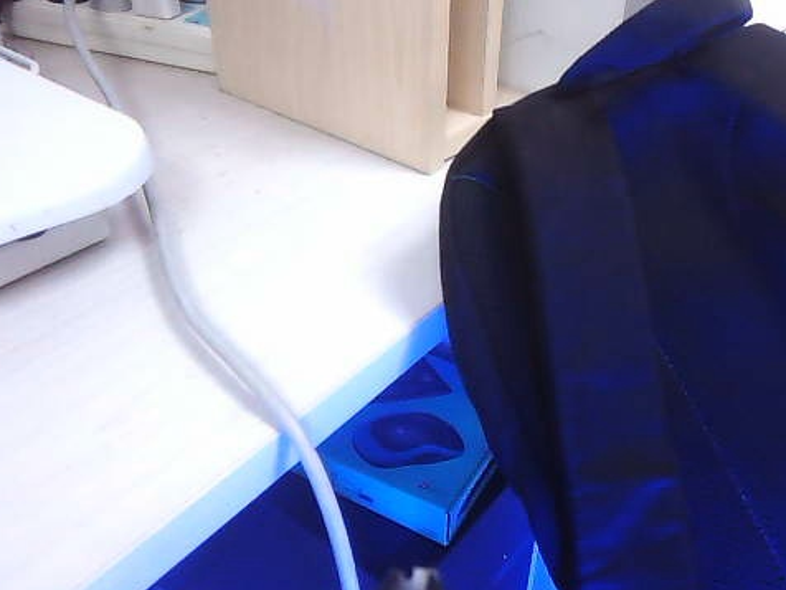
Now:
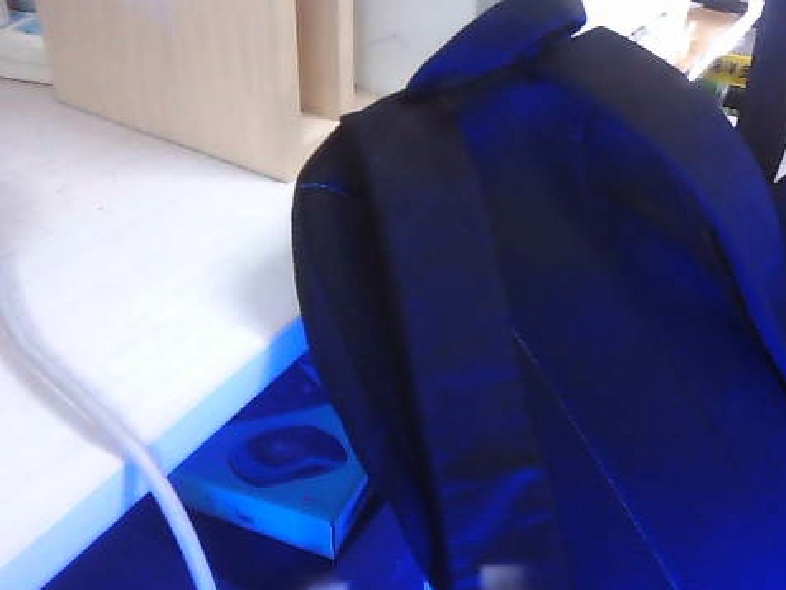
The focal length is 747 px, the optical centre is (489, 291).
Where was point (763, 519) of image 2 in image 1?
out of view
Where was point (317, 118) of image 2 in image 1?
[462, 111]
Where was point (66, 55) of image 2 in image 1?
[231, 46]
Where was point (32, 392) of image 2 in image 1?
[197, 360]
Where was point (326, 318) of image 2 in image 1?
[468, 308]
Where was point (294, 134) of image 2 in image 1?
[439, 127]
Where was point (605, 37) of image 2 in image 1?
[765, 34]
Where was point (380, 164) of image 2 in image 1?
[531, 158]
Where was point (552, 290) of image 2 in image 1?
[692, 294]
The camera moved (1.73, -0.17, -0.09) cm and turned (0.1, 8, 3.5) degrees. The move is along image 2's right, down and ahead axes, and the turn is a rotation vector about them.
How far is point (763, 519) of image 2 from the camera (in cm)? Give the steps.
In image 1: out of view, so can't triangulate
Depth ≈ 48.3 cm
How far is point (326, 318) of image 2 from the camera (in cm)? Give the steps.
In image 1: (468, 308)
Lens distortion: small
Without the rotation = (468, 308) rotated by (-0.1, -8, -3.5) degrees = (364, 314)
Shift in x = 364 - 326 = 38 px
Pixels from centre = 364 - 489 = -125 px
Depth = (focal length · move right - pixels from centre · move ahead) / shift = (747 · 1.73 - (-125) · (-0.09)) / 38 = (1292.31 - 11.25) / 38 = 1281.06 / 38 = 33.7 cm
